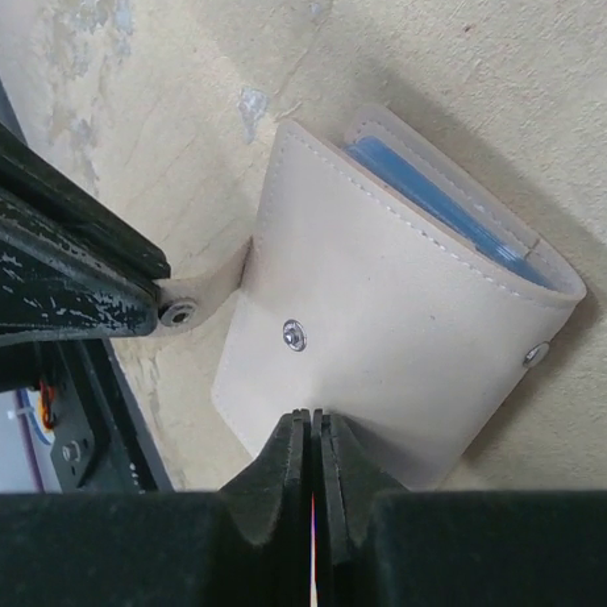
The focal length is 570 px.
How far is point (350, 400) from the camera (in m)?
0.146
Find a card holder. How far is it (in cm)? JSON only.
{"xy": [411, 296], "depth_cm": 12.5}
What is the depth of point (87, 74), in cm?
29.9
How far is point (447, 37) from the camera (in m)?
0.133
